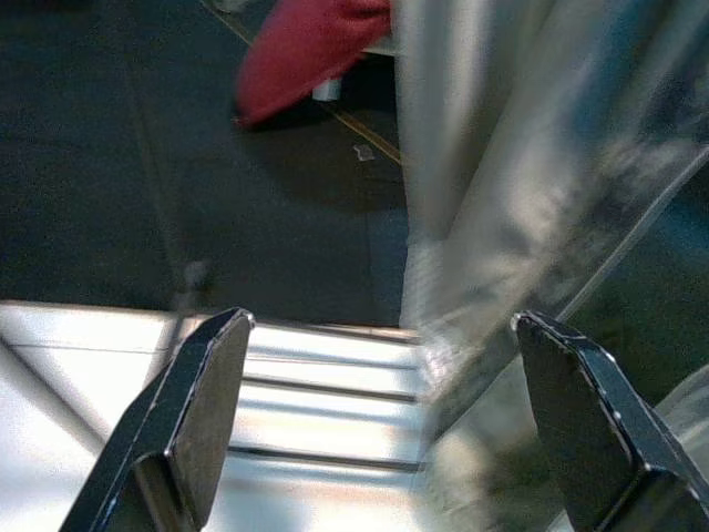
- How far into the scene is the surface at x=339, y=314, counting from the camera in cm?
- 82.4 cm
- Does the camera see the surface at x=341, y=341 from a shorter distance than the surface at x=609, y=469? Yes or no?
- no
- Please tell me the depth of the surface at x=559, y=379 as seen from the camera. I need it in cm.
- 8.9 cm
